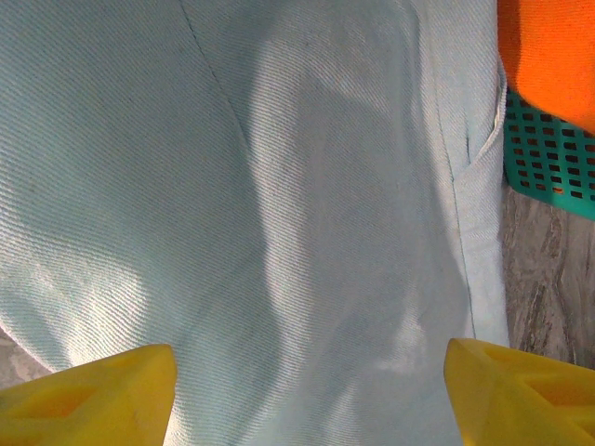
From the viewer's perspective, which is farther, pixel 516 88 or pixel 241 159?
pixel 516 88

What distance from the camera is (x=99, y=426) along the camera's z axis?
61mm

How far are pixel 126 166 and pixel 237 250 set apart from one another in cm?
5.1

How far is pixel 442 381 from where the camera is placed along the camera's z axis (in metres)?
0.268

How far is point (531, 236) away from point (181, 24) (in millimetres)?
378

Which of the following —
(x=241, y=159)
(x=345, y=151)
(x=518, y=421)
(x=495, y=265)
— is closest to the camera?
(x=518, y=421)

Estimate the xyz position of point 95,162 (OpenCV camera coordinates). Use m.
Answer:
(-0.064, -0.019, 0.111)

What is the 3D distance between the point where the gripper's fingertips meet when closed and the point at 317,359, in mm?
94

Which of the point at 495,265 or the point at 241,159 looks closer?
the point at 241,159

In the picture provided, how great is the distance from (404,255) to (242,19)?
0.475ft

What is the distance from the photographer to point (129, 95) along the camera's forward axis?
0.383 ft

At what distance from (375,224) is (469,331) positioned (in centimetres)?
14.4

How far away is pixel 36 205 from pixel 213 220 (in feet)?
0.181

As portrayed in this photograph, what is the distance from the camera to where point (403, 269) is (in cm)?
20.9

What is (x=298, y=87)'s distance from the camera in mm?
143

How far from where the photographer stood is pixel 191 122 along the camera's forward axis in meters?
0.130

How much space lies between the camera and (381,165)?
0.607 feet

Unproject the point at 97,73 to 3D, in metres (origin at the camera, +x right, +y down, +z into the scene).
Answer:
(-0.062, -0.045, 0.109)

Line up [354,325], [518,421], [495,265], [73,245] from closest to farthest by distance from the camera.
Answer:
[518,421] → [73,245] → [354,325] → [495,265]

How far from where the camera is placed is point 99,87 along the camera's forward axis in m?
0.110

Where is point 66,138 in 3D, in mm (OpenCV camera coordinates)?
(-69, -25, 105)

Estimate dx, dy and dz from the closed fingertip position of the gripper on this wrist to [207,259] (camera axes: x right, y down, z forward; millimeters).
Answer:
(-37, -21, 46)

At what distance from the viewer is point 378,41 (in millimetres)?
158

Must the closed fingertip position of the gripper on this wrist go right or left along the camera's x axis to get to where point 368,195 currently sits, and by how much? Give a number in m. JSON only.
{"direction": "right", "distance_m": 0.032}

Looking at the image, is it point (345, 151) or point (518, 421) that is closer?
point (518, 421)

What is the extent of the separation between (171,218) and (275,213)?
4.1cm

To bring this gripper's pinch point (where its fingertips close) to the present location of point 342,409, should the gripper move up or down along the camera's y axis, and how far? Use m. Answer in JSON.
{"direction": "down", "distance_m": 0.068}
